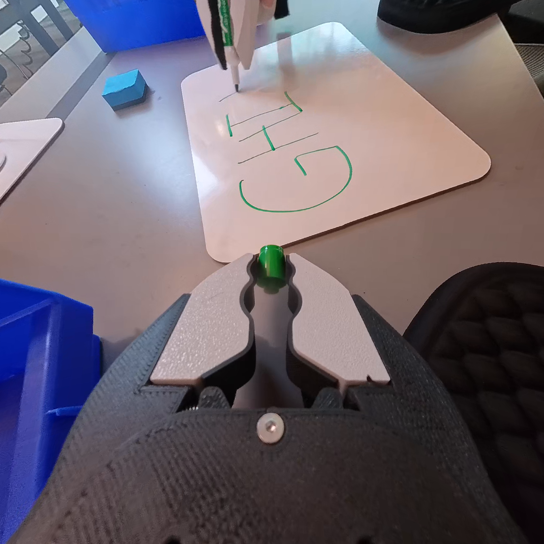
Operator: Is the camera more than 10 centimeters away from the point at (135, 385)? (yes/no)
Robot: No.
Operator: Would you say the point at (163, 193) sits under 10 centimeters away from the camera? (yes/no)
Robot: No.
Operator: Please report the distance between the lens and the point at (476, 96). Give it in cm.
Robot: 20.6 centimeters.
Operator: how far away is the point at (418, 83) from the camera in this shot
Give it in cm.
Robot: 22.8 centimeters.
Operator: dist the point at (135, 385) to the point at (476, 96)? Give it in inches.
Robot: 12.8 inches.
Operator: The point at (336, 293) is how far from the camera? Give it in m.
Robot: 0.096 meters.
